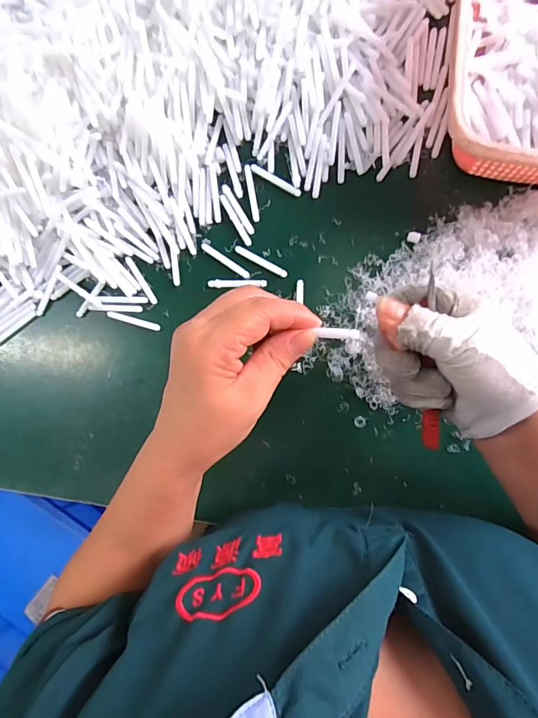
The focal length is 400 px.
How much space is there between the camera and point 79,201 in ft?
1.397

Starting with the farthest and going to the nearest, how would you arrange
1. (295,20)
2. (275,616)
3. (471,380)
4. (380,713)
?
1. (295,20)
2. (471,380)
3. (275,616)
4. (380,713)

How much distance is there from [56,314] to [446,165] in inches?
16.74

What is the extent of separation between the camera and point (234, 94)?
1.359 ft

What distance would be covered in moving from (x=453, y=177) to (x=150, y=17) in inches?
13.09

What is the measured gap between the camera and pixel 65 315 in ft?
1.440

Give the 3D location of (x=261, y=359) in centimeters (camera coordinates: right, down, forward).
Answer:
(-0.5, 0.1, 25.1)

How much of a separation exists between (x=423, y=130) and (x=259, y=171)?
161 millimetres

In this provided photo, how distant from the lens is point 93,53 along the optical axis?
41.5cm

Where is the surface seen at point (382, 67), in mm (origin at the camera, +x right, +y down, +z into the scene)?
(109, -279, 406)

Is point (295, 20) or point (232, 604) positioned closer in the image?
point (232, 604)

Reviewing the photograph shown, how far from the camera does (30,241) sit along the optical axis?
0.428m

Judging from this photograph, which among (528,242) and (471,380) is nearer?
(471,380)

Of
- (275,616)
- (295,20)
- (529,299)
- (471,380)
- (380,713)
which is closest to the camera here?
(380,713)

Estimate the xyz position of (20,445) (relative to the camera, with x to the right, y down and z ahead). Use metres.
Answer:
(-0.265, 0.093, 0.426)

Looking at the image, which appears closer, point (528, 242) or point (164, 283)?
point (528, 242)

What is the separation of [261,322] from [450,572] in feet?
0.569

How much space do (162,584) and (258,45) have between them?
47.1 cm

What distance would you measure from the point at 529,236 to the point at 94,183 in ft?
1.379

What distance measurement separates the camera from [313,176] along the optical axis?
0.412 meters

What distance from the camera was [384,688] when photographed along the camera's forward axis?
0.168 m

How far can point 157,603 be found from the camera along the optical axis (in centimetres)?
22.4

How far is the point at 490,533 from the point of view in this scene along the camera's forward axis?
262 mm
